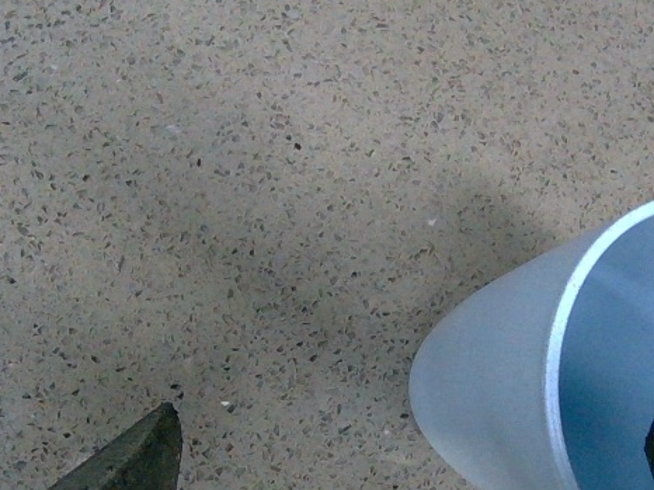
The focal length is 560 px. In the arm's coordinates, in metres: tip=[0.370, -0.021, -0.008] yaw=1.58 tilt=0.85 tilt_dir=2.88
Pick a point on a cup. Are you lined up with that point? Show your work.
Cup: at (500, 388)
Going straight down, the gripper lands at: (300, 463)
Gap right in the picture ≈ 0.021 m
Gap up in the picture ≈ 0.012 m
Picture right, in the arm's axes = (cos(yaw), sin(yaw)) = (cos(1.58), sin(1.58)) = (-0.009, 1.000)
Picture up, in the arm's axes = (-sin(yaw), cos(yaw)) = (-1.000, -0.009)
Move = gap right * picture right + gap up * picture up = 0.021 * (-0.009, 1.000) + 0.012 * (-1.000, -0.009) = (-0.012, 0.021) m
Target = tip + move = (0.370, -0.021) + (-0.012, 0.021) = (0.358, 0.000) m
Length of the move = sqrt((-0.012)^2 + 0.021^2) = 0.024 m
Lined up (within 0.02 m)? 0.024 >= 0.02, so no
